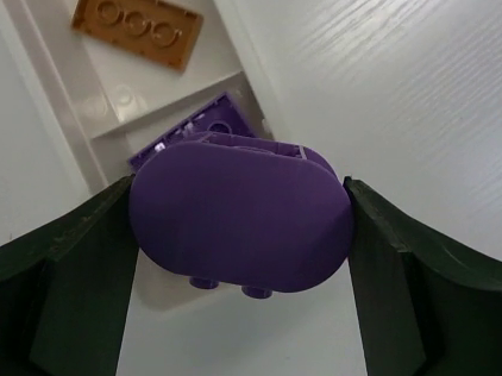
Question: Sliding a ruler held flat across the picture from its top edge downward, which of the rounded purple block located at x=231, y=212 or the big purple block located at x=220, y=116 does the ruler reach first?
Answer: The big purple block.

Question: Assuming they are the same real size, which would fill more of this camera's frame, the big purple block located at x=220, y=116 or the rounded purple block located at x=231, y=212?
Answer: The rounded purple block.

